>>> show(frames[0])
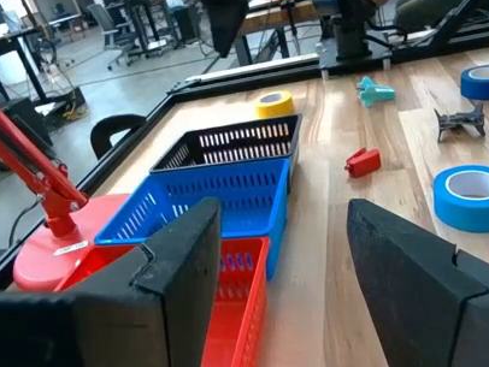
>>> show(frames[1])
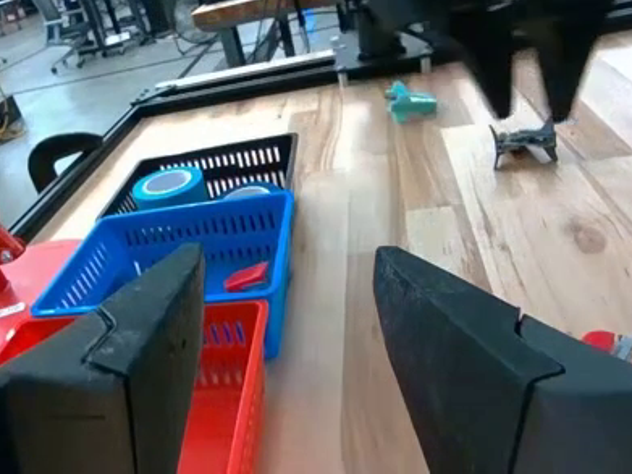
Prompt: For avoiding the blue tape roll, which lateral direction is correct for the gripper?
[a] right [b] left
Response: a

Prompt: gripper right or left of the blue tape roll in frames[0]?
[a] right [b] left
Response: b

